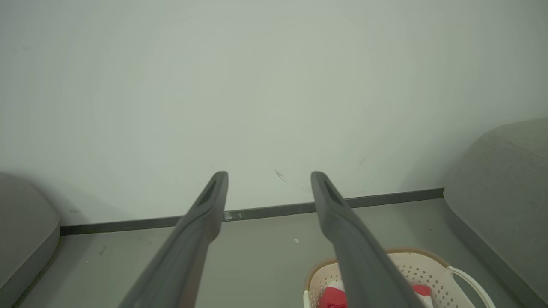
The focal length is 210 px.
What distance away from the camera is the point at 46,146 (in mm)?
551

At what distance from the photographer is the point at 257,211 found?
69.7 cm

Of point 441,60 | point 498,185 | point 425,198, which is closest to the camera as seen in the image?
point 498,185

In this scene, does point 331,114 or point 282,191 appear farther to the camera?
point 282,191

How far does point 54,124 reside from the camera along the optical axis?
0.52 metres

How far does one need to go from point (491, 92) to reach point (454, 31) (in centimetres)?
22.0

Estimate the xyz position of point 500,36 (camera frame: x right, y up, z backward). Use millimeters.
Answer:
(538, 272, -456)

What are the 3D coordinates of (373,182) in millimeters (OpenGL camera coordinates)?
(318, -106, -667)

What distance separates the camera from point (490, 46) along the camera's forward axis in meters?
0.47

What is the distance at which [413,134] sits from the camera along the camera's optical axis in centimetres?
58.4

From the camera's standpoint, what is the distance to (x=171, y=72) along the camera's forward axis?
1.565 feet

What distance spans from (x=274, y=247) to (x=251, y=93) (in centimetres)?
43.0

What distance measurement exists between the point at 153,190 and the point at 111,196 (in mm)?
146

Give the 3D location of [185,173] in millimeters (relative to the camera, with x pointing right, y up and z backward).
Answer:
(-264, -68, -616)

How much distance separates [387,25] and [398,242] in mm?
554

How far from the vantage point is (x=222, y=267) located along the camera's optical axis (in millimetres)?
556

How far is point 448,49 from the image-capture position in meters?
0.47

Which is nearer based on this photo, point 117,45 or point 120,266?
point 117,45

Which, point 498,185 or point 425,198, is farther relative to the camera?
point 425,198

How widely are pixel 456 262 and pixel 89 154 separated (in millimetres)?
1027

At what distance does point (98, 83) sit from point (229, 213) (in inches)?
19.96

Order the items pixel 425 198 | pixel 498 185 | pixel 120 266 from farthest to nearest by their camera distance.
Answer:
pixel 425 198, pixel 120 266, pixel 498 185

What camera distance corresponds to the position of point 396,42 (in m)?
0.46
